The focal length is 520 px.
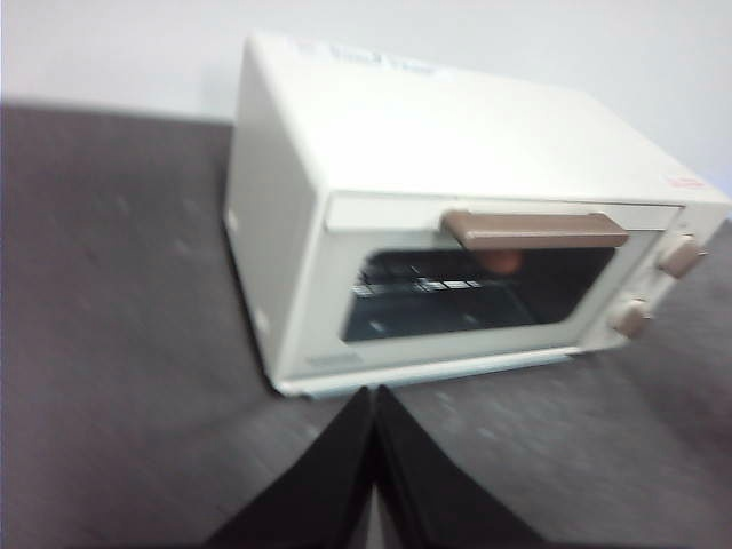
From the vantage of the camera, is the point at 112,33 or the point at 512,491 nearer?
the point at 512,491

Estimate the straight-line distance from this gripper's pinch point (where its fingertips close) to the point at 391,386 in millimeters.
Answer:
325

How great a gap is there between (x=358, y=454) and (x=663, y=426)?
1.678ft

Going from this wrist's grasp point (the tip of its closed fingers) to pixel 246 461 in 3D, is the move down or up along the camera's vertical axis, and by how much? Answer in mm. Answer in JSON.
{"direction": "down", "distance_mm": 100}

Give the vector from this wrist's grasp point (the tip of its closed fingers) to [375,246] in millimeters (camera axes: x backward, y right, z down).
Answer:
(-190, 0, -47)

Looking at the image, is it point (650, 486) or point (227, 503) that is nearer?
point (227, 503)

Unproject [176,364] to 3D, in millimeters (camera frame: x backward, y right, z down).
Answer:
(-406, -154, 69)

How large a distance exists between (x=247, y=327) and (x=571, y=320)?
289 mm

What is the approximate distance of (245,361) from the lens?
0.425m

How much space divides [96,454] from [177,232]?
0.811ft

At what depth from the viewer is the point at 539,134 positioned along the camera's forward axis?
1.355 feet

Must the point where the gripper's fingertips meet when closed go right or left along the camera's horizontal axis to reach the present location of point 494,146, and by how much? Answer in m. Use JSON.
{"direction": "right", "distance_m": 0.084}

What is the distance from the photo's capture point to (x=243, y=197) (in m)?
0.433

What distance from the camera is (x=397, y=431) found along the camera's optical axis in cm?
9.5

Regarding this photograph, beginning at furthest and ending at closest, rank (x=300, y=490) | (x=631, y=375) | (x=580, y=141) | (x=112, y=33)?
1. (x=112, y=33)
2. (x=631, y=375)
3. (x=580, y=141)
4. (x=300, y=490)

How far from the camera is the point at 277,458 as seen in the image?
1.213 feet

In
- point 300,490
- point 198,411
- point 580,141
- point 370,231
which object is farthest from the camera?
point 580,141

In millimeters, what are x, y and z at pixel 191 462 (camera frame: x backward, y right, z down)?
(-350, -123, 126)

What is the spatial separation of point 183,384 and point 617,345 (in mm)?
414

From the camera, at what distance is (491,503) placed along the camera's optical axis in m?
0.072

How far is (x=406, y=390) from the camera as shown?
1.478 feet

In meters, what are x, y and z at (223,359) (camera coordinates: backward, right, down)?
(-0.421, -0.122, 0.069)

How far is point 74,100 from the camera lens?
0.640 meters

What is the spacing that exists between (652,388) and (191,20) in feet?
2.169

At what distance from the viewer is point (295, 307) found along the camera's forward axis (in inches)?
12.78

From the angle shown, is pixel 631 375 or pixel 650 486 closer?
pixel 650 486

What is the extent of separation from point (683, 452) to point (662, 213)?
24.0cm
